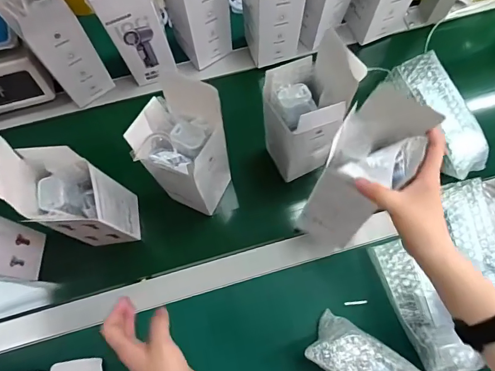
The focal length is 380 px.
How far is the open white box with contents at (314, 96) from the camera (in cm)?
49.9
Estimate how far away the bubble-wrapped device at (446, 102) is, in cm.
59.4
